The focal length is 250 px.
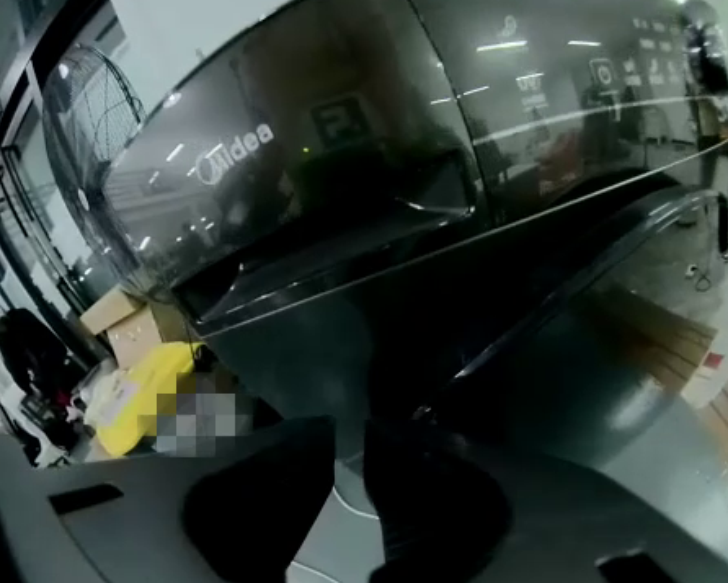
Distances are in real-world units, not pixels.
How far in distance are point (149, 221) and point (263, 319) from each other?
0.099 metres

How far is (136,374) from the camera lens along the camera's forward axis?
56.7 centimetres

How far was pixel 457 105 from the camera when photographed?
9.2 cm

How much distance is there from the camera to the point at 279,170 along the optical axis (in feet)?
0.356

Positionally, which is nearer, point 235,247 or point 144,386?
point 235,247

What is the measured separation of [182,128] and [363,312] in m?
0.144

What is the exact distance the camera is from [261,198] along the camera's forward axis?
0.378 ft

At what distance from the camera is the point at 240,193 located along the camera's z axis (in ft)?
0.373

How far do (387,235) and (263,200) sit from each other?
6.6 centimetres

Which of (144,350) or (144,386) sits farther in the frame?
(144,350)

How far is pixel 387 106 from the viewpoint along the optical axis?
94 mm

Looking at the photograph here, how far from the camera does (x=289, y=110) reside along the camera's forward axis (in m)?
0.094

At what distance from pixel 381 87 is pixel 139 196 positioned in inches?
5.90

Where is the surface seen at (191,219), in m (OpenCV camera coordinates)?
(-0.098, -0.042, 0.121)

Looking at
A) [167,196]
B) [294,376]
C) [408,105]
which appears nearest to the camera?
[408,105]

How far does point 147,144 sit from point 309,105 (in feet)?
0.313

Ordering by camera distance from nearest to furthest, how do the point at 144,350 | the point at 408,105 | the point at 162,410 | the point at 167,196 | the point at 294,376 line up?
the point at 408,105 < the point at 167,196 < the point at 294,376 < the point at 162,410 < the point at 144,350

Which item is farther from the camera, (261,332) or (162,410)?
(162,410)

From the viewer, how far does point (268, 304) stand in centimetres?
14.7

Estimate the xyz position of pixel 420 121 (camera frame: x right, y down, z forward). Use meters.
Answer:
(0.025, -0.075, 0.096)

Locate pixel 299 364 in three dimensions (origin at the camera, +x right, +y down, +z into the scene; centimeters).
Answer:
(-4.8, 5.5, 17.5)

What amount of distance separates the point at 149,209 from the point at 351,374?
178 millimetres

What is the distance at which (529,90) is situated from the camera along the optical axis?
0.084m
